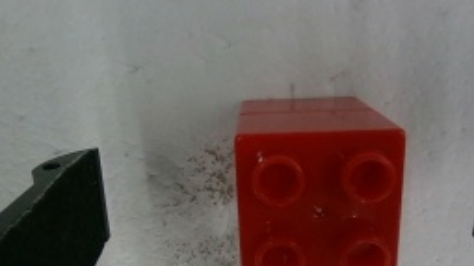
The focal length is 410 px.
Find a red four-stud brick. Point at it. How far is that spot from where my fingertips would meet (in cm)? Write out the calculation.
Where the fingertips would meet: at (278, 172), depth ≈ 11.2 cm
Red four-stud brick: at (316, 203), depth ≈ 7.5 cm
Ahead = object depth - fingertip depth = 7.5 - 11.2 = -3.7 cm
Right of the fingertips ≈ 0.4 cm
Down from the fingertips ≈ 0.4 cm
Total distance = √(ahead² + right² + down²) = √((-3.7)² + 0.4² + 0.4²) = 3.7 cm
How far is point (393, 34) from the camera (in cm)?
10.5
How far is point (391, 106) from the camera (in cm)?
11.1
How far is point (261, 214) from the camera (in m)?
0.076
